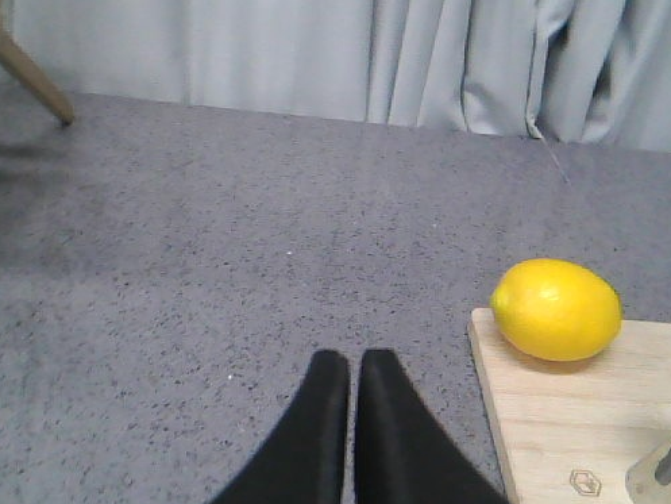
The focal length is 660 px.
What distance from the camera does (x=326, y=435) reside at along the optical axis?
8.6 cm

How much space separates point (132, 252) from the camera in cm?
51.9

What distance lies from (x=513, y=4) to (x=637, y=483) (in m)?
0.47

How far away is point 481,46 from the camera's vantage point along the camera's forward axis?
69.6cm

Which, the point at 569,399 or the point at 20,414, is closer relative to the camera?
the point at 20,414

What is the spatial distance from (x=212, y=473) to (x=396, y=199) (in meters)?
0.32

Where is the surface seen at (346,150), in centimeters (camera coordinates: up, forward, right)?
(10.5, 68.5, 1.1)

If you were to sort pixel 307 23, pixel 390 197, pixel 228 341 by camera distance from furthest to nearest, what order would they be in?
pixel 307 23
pixel 390 197
pixel 228 341

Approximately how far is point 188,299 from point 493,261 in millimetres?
251

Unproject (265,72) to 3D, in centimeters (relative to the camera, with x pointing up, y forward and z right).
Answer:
(19.5, 71.4, -7.6)

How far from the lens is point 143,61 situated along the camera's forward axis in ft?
2.30

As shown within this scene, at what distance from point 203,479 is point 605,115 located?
59.4cm

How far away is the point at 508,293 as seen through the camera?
1.370ft

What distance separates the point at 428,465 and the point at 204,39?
0.69m

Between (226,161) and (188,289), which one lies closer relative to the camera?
(188,289)

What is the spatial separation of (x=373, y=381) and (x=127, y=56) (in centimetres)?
67.2

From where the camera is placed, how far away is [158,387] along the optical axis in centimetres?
41.8

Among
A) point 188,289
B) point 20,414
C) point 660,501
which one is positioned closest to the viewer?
point 660,501

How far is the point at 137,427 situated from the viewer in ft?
1.29

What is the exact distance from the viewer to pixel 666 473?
0.35 meters

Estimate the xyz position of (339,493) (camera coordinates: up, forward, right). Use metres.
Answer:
(-0.032, 0.090, 0.001)

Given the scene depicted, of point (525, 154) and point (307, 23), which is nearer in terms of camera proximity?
point (307, 23)

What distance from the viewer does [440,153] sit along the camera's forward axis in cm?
70.3
